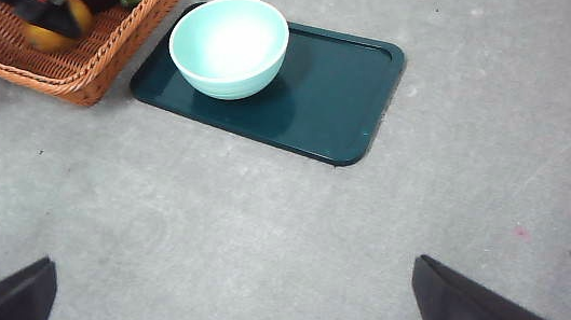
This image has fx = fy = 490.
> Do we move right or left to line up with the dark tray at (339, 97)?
Right.
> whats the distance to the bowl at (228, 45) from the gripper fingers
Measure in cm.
43cm.
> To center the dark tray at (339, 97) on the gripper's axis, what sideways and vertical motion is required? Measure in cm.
11cm right / 5cm down.
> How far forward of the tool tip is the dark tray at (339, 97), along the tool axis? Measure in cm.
38cm.
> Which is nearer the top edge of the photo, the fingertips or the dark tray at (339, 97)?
The dark tray at (339, 97).
